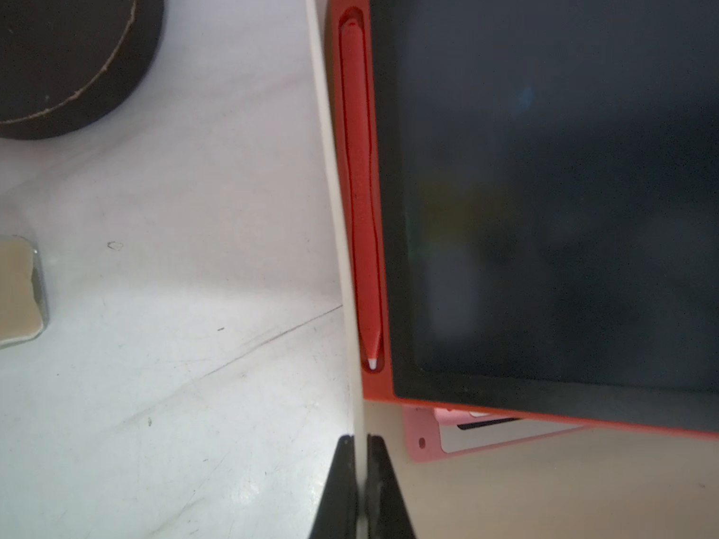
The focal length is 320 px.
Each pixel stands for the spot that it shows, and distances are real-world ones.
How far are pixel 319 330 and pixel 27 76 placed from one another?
0.481 ft

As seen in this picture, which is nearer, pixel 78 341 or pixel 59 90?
pixel 59 90

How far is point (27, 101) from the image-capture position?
4.59 inches

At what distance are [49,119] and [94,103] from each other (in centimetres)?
1.7

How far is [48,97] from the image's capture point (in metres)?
0.117

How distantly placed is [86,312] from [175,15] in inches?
5.12

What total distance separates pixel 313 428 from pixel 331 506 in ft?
0.304

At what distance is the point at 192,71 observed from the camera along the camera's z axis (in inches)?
5.51

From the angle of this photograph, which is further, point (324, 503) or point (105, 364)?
point (105, 364)

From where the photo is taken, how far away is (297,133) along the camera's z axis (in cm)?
14.7

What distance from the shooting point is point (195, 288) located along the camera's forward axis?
14.6 cm

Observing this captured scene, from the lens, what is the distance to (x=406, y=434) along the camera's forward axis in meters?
0.151

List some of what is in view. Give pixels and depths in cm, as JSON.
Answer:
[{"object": "red stylus", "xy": [361, 182], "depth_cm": 11.0}]

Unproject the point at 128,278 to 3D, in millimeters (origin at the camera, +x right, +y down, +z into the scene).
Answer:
(-105, 4, 142)

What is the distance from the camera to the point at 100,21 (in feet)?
0.384

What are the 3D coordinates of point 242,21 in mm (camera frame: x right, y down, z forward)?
(-52, -104, 141)

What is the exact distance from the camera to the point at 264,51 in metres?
0.143

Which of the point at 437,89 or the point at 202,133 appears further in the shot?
the point at 202,133
